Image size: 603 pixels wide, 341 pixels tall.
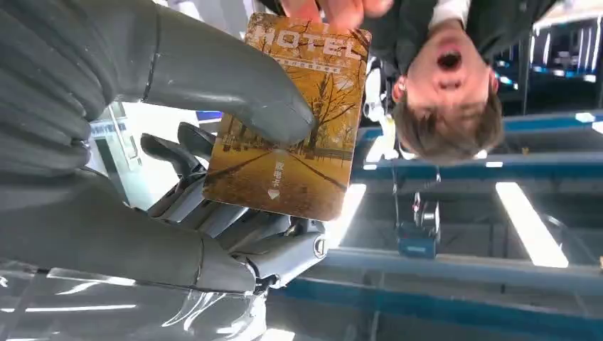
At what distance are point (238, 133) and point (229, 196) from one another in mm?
26

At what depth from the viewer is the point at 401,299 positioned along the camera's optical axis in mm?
2074

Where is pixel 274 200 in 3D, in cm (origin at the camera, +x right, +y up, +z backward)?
(-1.1, -1.1, -12.1)

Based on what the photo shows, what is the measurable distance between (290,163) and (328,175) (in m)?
0.016

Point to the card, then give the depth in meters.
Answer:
[313,170], 0.122 meters

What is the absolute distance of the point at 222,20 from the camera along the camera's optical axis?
1.193m

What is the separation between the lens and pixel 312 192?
12.2 centimetres

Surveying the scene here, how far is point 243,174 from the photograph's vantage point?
122mm

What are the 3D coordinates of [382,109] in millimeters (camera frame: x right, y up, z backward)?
(485, 382, -1863)

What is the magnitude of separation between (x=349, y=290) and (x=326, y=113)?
2.286m

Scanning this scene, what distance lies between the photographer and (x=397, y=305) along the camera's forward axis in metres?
2.087

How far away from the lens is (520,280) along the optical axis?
2.058 meters

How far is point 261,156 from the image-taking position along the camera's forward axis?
12.2 cm

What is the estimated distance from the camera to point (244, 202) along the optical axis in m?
0.121
